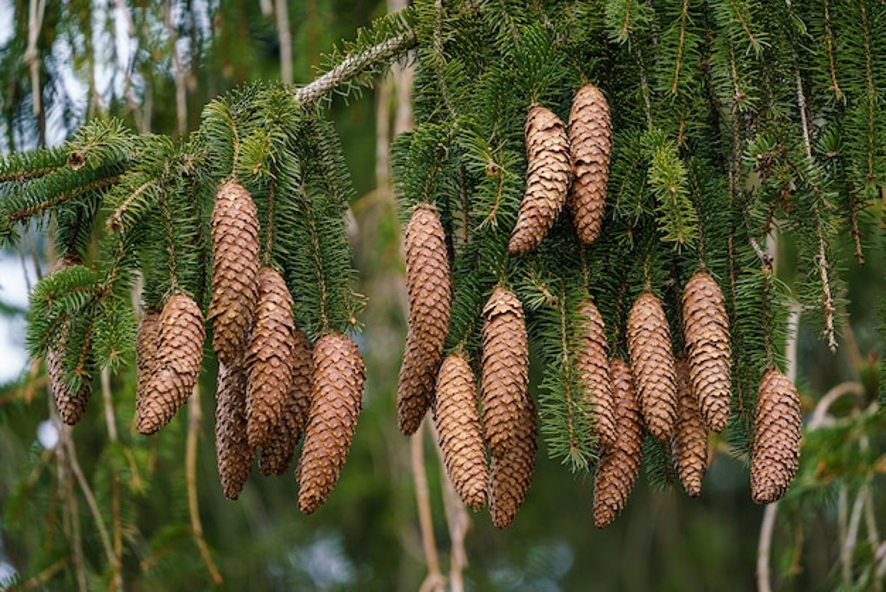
Q1. How far back from the lens is the elongated cone at (425, 315)?
[a] 1.66 m [b] 0.93 m
A1. [b]

Q2. What is the depth value of the twig at (193, 486)?
[a] 3.98 m [b] 2.41 m [c] 1.46 m
A2. [c]

